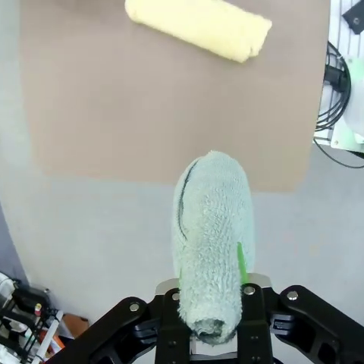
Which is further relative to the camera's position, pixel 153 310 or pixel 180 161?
pixel 180 161

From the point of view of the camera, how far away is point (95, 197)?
63.61 inches

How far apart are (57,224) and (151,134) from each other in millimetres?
1525

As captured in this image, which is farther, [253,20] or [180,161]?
[180,161]

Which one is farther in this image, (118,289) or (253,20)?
(118,289)

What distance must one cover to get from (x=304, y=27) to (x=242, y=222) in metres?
0.423

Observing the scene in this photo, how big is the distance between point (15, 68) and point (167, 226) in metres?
1.325

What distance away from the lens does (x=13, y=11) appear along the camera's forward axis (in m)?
1.145

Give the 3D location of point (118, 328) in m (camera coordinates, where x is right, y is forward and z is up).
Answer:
(-0.023, 0.088, -0.053)

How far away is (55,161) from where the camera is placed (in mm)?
564

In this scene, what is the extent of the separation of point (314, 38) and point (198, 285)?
1.578 feet

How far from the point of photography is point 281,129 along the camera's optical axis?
487 mm

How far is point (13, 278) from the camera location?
2.181 meters

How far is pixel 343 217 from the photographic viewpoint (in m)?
1.476

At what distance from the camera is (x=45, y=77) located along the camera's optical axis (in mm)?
478

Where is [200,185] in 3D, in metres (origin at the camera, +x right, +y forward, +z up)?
(0.011, 0.165, -0.002)

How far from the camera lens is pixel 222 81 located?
1.511 ft
